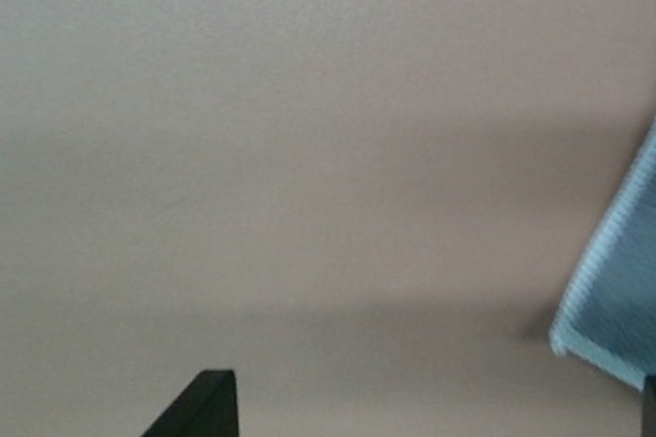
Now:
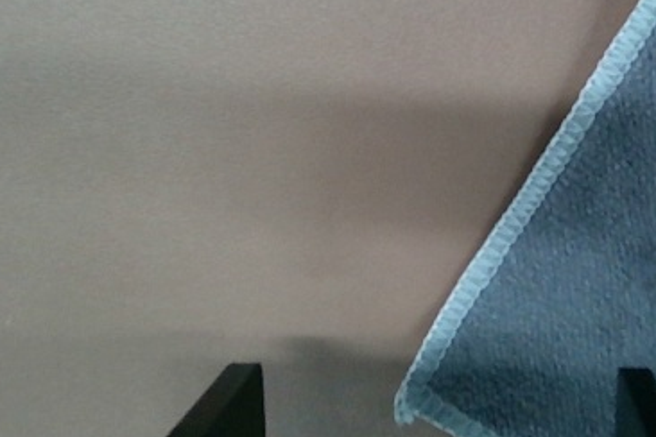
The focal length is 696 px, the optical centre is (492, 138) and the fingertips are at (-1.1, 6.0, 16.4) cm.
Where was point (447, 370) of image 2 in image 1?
[584, 316]
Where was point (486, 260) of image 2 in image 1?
[605, 238]
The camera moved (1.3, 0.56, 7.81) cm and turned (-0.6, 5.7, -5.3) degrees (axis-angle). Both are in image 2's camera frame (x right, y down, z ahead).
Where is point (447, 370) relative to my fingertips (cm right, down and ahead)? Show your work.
Match in image 1: (584, 316)
Lens distortion: small
With the camera's turn undone = (584, 316) rotated by (0.6, -5.7, 5.3) degrees = (498, 312)
Shift in y = 312 - 370 = -58 px
Pixels from centre = 312 - 138 = 174 px
Depth = (focal length * move down - pixels from centre * move ahead) / shift = (696 * 0.56 - 174 * 7.81) / (-58) = (389.76 - 1358.94) / (-58) = -969.18 / (-58) = 16.7 cm
Right of the camera = (x - centre x) * depth / focal length = (447 - 492) * 16.7 / 696 = -1.1 cm
Down from the camera = (y - centre y) * depth / focal length = (370 - 138) * 16.7 / 696 = 5.6 cm
Offset = (right, down, depth) - fingertips = (-1.1, 5.6, 16.7) - (-1.1, 6.0, 16.4) = (0.0, -0.4, 0.3) cm
If I closed now, would that point be between the fingertips? yes
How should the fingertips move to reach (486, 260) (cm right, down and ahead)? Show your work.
Match in image 1: (605, 238)
Lens distortion: small
With the camera's turn undone = (605, 238) rotated by (0.6, -5.7, 5.3) degrees = (526, 236)
Shift in x = 526 - 486 = 40 px
Pixels from centre = 526 - 492 = 34 px
Depth = (focal length * move right - pixels from centre * move ahead) / shift = (696 * 1.3 - 34 * 7.81) / 40 = (904.8 - 265.54) / 40 = 639.26 / 40 = 16.0 cm
Right of the camera = (x - centre x) * depth / focal length = (486 - 492) * 16.0 / 696 = -0.1 cm
Down from the camera = (y - centre y) * depth / focal length = (260 - 138) * 16.0 / 696 = 2.8 cm
Offset = (right, down, depth) - fingertips = (-0.1, 2.8, 16.0) - (-1.1, 6.0, 16.4) = (1.0, -3.2, -0.4) cm
If I closed now, would that point be between the fingertips? no
